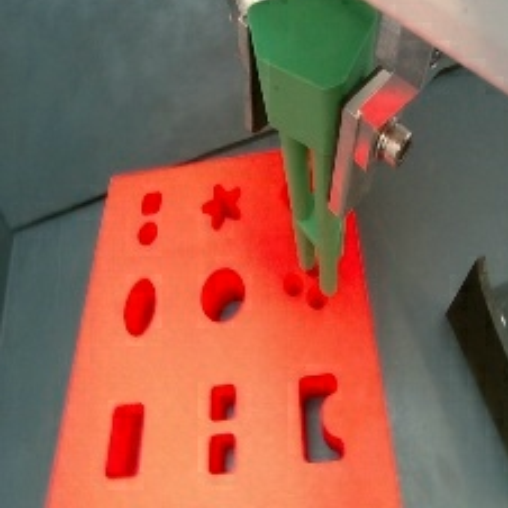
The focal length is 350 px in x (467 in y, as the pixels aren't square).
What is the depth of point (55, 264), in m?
0.372
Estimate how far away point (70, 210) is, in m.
0.400
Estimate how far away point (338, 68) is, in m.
0.109
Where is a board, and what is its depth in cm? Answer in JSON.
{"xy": [167, 349], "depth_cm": 26.8}
